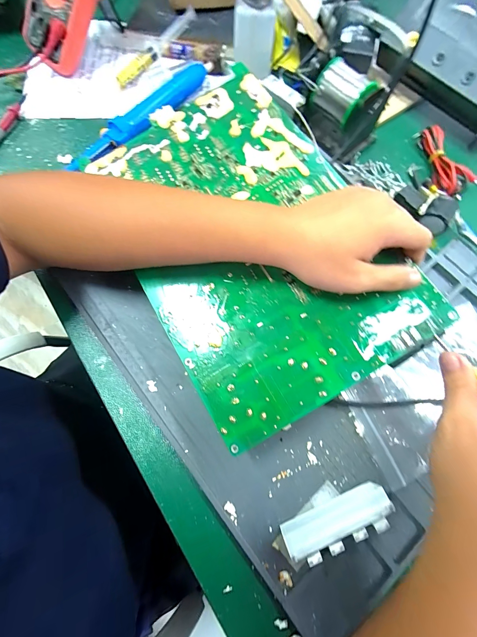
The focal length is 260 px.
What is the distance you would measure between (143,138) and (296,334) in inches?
10.76

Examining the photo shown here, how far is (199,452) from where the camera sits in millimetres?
244

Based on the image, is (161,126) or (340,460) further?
(161,126)

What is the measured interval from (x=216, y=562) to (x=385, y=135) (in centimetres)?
54.1

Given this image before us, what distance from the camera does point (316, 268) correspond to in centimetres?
19.8

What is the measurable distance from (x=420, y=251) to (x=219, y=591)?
1.064 feet

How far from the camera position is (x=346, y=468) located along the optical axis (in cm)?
24.5

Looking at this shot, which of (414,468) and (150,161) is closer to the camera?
(414,468)

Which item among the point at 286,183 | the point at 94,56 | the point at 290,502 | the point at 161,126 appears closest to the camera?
the point at 290,502

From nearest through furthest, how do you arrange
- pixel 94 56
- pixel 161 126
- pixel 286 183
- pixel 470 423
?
pixel 470 423, pixel 286 183, pixel 161 126, pixel 94 56

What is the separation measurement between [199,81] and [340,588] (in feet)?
1.932

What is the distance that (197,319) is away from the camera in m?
0.242

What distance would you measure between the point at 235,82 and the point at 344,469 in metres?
0.420

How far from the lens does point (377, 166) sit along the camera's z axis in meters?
0.352

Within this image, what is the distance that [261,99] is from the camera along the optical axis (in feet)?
0.922

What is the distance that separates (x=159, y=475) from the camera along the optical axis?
0.792 feet

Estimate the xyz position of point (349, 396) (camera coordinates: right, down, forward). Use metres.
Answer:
(0.108, 0.076, 0.257)

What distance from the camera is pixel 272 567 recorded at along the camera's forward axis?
22.0 centimetres

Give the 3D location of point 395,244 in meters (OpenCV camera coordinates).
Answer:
(0.118, -0.056, 0.198)

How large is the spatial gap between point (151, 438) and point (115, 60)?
54.3 cm

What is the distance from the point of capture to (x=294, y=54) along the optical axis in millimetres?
415

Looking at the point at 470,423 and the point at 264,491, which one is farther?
the point at 264,491

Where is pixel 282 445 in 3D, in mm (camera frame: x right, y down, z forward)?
(41, 120, 248)
